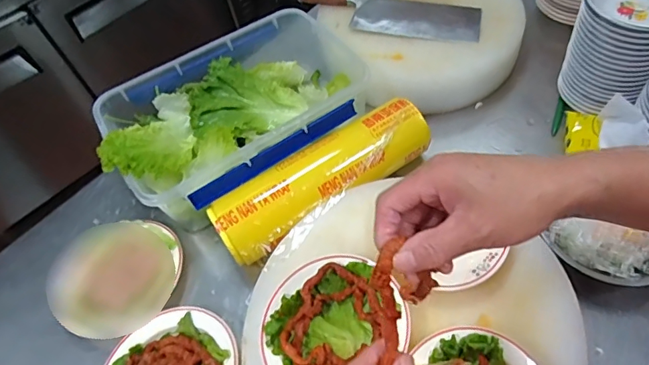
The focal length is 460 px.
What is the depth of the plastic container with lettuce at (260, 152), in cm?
74.2
